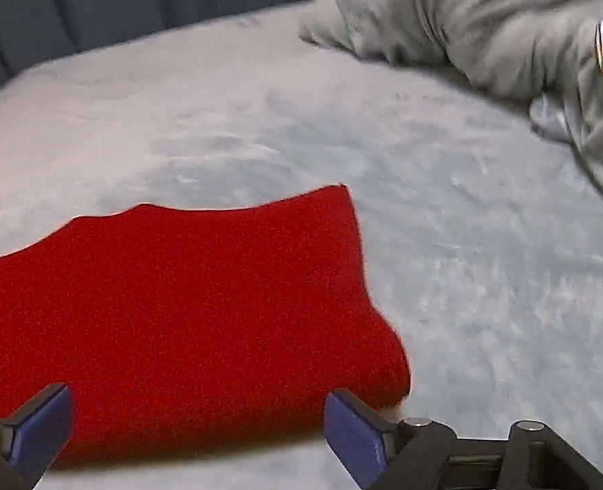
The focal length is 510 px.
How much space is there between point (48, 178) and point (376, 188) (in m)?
0.497

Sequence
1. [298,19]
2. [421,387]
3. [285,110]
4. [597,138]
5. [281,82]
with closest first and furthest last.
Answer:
[421,387] → [597,138] → [285,110] → [281,82] → [298,19]

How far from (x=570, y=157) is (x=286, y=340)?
1.530 ft

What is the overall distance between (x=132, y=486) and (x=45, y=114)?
0.909 m

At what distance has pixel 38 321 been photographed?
40.8cm

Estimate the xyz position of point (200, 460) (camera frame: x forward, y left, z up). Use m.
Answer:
(0.330, 0.067, -0.151)

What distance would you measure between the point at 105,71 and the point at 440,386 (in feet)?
3.665

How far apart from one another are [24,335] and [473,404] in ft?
1.216

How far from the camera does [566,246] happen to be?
0.469 metres

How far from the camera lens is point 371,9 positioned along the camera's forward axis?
0.885 metres

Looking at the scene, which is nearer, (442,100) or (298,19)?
(442,100)

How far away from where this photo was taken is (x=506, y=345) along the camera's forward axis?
0.386 meters

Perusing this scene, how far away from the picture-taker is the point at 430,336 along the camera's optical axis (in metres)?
0.404

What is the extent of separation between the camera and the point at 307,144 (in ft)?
2.261

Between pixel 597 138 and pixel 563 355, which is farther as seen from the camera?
pixel 597 138

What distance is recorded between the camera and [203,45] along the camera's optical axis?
3.865ft

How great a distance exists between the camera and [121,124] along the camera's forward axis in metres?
0.847

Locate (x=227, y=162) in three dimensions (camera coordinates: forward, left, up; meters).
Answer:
(0.674, 0.096, 0.111)

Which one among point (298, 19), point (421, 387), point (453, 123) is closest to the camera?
point (421, 387)

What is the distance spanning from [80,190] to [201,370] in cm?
43.4

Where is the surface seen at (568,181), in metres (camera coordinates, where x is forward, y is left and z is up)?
(0.553, -0.323, 0.078)

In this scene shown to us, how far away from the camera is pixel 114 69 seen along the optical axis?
1.141 meters

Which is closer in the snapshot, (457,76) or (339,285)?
(339,285)
